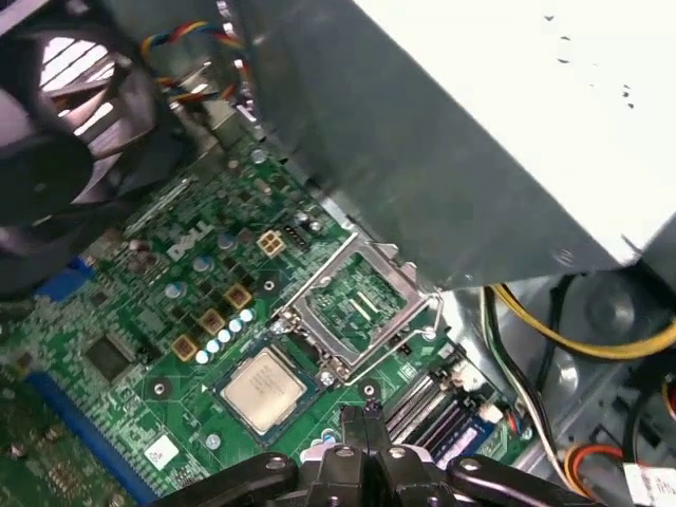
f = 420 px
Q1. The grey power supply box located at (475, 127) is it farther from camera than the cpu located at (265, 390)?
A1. no

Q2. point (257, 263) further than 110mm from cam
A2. yes

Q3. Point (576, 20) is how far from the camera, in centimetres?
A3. 9.1cm

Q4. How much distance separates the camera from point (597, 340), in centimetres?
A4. 23.9cm

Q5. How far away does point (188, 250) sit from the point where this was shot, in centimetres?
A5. 21.9cm

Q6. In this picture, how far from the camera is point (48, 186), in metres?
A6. 0.126m

